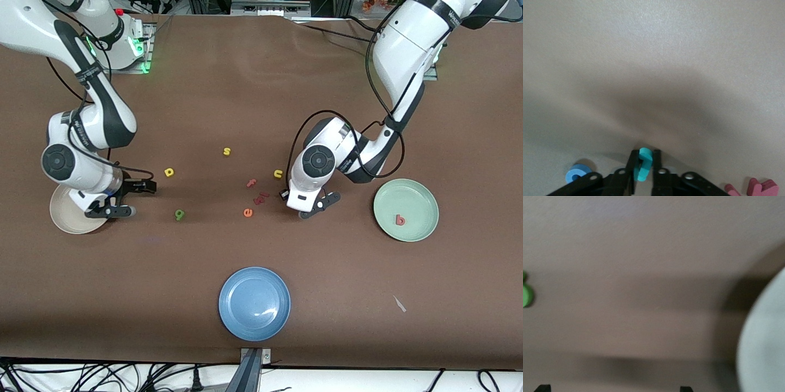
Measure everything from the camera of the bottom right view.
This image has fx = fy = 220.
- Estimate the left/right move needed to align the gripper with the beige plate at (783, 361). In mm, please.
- right: 145 mm
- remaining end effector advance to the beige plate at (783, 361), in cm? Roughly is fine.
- 3 cm
